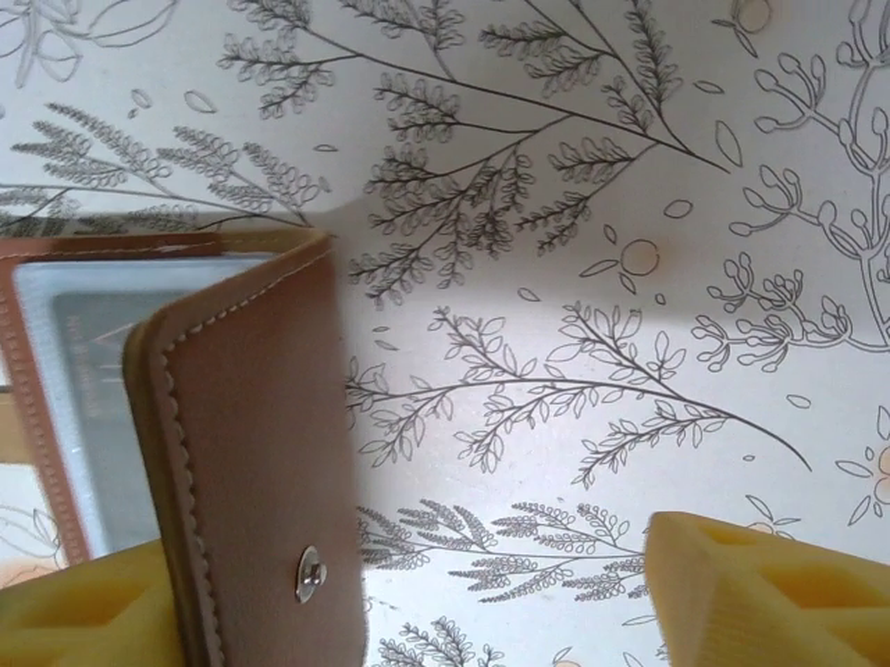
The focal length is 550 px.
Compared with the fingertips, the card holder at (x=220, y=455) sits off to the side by 3 centimetres to the left.
